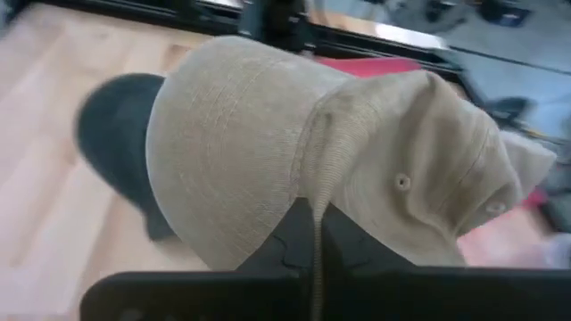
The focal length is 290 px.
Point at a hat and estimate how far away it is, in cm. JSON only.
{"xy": [274, 130], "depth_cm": 11.5}
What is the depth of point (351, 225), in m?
0.080
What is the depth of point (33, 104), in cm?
31.7
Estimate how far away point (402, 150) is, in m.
0.131
